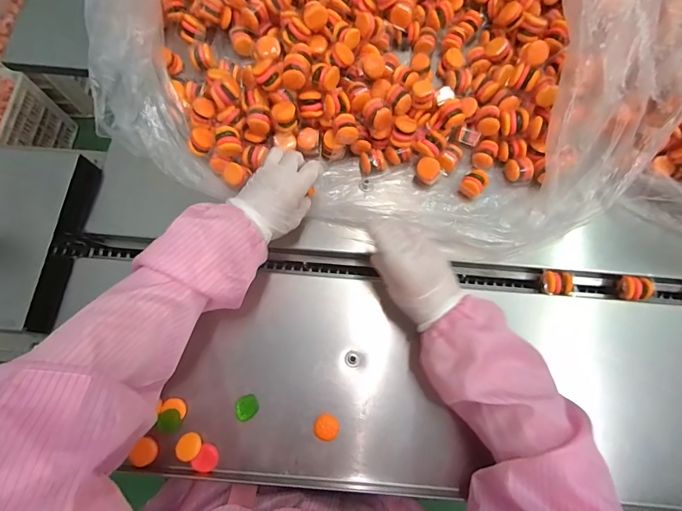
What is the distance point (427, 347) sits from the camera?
0.36 metres

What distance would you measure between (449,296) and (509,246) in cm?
14.3

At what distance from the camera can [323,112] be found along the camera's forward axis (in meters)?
0.48

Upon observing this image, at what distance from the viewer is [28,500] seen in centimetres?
21.6

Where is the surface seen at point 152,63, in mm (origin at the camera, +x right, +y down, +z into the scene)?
(-233, -239, 469)

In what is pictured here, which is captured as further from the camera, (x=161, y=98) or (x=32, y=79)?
(x=32, y=79)

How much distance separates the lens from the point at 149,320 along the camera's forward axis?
33.6cm

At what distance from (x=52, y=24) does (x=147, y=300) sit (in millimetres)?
588

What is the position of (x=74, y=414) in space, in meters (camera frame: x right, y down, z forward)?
(-0.189, 0.113, 0.267)

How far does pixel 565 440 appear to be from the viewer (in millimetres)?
296

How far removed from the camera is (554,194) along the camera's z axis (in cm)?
47.0

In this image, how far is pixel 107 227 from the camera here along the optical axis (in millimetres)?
527

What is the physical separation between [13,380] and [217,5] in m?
0.50

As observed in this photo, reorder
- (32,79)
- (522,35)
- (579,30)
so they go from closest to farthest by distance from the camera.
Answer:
(579,30) < (522,35) < (32,79)

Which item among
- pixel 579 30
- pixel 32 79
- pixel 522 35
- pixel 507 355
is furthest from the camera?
pixel 32 79

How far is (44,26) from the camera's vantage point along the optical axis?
2.005 ft

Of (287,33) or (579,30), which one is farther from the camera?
(287,33)

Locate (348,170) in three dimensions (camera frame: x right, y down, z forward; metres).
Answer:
(0.012, -0.118, 0.509)

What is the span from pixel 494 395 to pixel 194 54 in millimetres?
557

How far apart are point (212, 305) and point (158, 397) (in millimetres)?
114

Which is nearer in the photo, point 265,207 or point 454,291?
point 454,291

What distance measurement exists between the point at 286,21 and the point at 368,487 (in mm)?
593

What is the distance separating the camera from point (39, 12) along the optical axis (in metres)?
0.60
